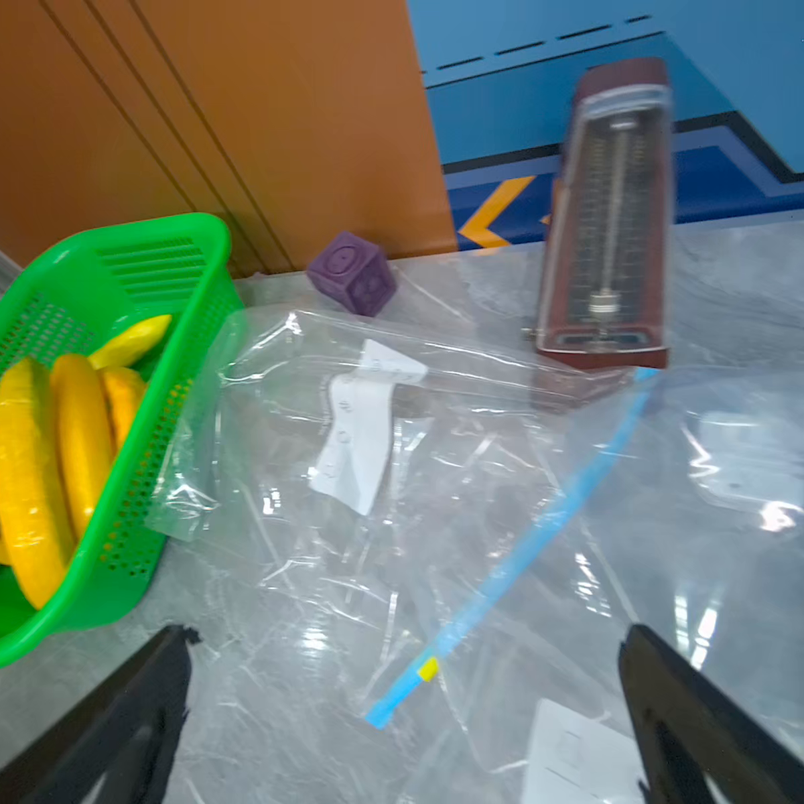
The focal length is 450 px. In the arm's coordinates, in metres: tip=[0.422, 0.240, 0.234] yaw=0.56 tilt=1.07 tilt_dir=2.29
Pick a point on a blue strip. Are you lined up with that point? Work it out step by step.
Blue strip: pixel (563, 506)
Going straight down, the gripper lands at: (509, 690)
Gap right in the picture ~ 0.050 m
Gap up in the picture ~ 0.102 m
Picture right, in the arm's axes = (cos(yaw), sin(yaw)) = (cos(0.56), sin(0.56)) = (0.847, 0.531)
Picture up, in the arm's axes = (-sin(yaw), cos(yaw)) = (-0.531, 0.847)
Move = gap right * picture right + gap up * picture up = 0.050 * (0.847, 0.531) + 0.102 * (-0.531, 0.847) = (-0.012, 0.113) m
Target = tip + move = (0.422, 0.240) + (-0.012, 0.113) = (0.410, 0.353) m
Distance to move = sqrt((-0.012)**2 + 0.113**2) = 0.114 m
Lined up (within 0.02 m)? 0.114 >= 0.02, so no
